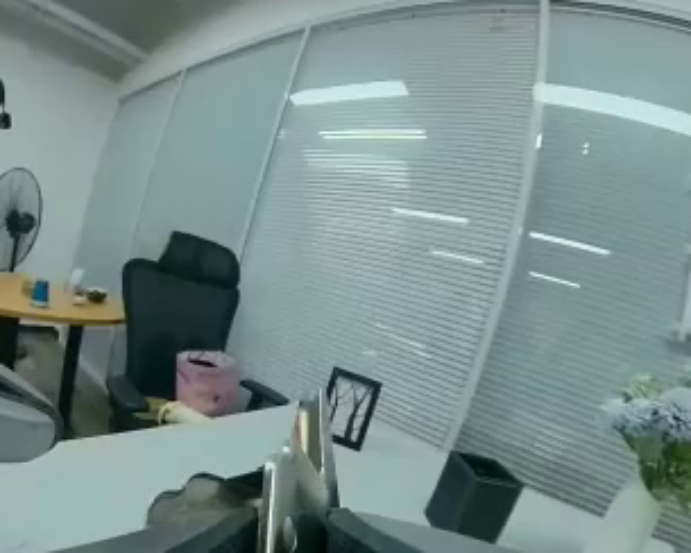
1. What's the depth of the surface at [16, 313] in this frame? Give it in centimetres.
83.9 cm
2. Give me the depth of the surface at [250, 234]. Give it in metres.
1.530 m
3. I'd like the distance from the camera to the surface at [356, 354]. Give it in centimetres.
118.1 cm
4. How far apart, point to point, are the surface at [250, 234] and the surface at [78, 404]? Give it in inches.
62.9 in
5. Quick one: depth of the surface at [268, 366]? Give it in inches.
53.0 in
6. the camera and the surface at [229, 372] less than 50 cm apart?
no
